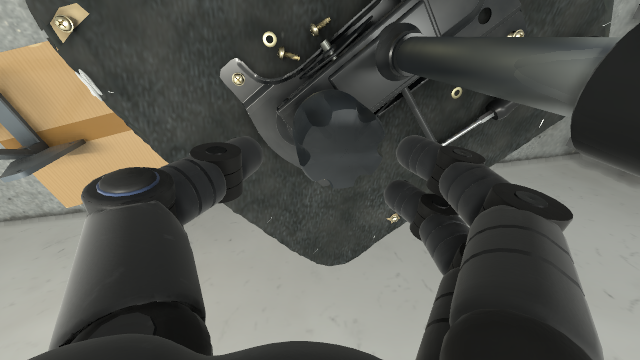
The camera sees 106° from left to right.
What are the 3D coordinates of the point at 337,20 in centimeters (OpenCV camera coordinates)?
(1.8, -16.0, 24.3)

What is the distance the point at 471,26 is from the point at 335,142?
8.79 inches

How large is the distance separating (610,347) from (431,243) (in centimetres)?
69.0

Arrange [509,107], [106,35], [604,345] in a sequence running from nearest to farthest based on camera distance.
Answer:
[106,35] → [509,107] → [604,345]

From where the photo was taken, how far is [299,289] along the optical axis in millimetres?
606

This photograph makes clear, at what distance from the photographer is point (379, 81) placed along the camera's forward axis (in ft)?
0.79

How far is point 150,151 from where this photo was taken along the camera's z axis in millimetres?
628

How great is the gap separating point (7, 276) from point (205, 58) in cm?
95.1

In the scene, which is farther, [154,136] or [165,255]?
[154,136]

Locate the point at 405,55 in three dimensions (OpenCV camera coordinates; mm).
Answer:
(69, -100, 195)

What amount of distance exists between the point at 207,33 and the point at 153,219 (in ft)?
0.74

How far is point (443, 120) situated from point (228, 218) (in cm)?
75.3

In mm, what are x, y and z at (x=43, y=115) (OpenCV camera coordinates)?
(-626, -146, 549)

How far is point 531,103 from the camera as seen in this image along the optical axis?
10.6cm

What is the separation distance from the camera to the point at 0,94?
512 mm

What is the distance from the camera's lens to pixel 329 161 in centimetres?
17.6

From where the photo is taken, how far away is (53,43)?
206mm

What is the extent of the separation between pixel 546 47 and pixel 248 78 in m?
0.23

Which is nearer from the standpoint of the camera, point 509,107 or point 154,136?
point 154,136

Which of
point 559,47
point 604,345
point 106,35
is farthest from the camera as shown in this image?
point 604,345

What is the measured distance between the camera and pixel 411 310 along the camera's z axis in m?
0.55

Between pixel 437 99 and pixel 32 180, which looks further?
pixel 32 180

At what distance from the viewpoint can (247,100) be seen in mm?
264
